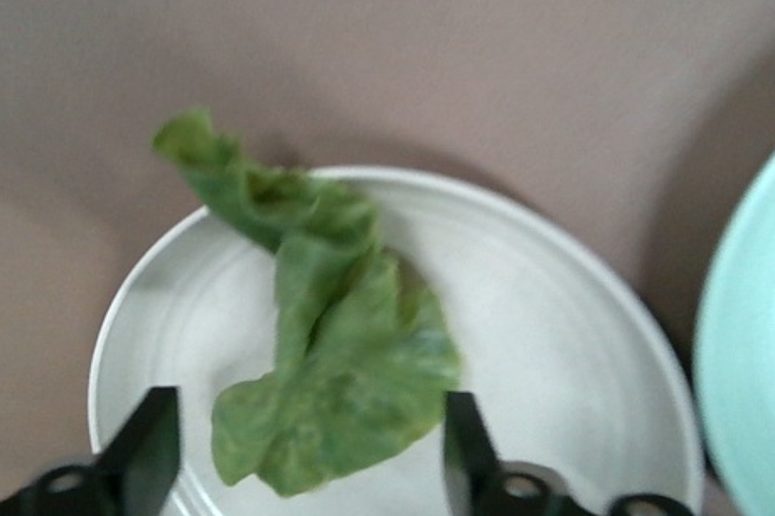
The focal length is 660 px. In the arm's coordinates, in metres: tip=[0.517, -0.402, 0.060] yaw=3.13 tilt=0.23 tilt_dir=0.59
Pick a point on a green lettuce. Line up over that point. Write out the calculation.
Green lettuce: at (359, 378)
Spot straight below the gripper: (335, 382)
Offset right in the picture ≈ 0.007 m
Offset up in the picture ≈ 0.002 m
Picture right, in the arm's axes = (cos(yaw), sin(yaw)) = (cos(3.13), sin(3.13)) = (-1.000, 0.012)
Picture up, in the arm's axes = (-sin(yaw), cos(yaw)) = (-0.012, -1.000)
Move = offset right × picture right + offset up × picture up = 0.007 × (-1.000, 0.012) + 0.002 × (-0.012, -1.000) = (-0.007, -0.002) m
New position = tip + move = (0.517, -0.402) + (-0.007, -0.002) = (0.510, -0.404) m
Distance to move = √((-0.007)² + (-0.002)²) = 0.007 m
Lined up already (within 0.02 m)? 0.007 < 0.02, so yes
